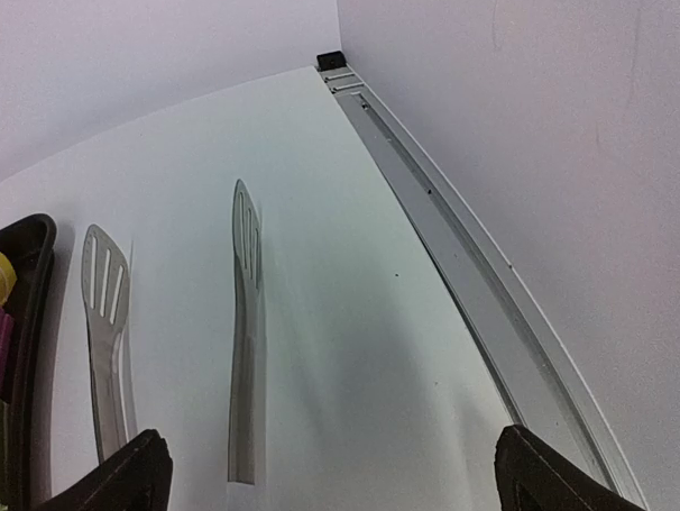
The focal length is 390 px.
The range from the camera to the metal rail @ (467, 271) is 209 millimeters.
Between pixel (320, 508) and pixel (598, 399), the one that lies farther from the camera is pixel (598, 399).
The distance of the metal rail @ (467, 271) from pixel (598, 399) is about 101 millimeters.
